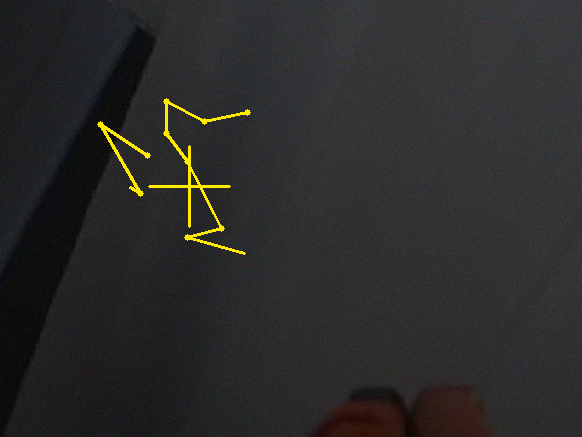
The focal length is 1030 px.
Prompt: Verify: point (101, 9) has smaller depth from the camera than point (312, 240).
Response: No

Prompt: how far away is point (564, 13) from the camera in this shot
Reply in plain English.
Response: 74.9 cm, roughly.

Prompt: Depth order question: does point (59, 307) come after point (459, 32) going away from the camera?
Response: Yes

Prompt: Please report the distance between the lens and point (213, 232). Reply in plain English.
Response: Approximately 84.2 cm.

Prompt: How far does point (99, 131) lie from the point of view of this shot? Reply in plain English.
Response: That's 103.3 cm.

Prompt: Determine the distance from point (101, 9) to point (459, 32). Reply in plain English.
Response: roughly 40.0 cm

